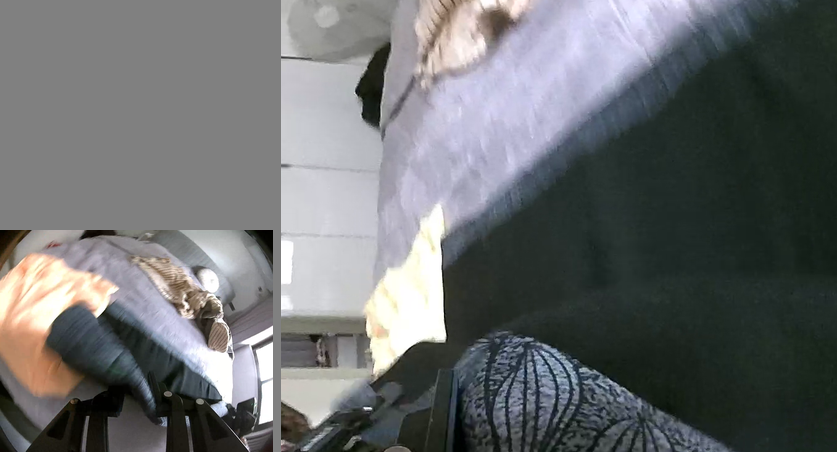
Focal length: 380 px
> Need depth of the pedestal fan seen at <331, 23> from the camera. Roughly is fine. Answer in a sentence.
It's roughly 1595mm from the lens.
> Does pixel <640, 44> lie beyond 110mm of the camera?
yes
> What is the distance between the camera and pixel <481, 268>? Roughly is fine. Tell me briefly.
399mm from the camera.
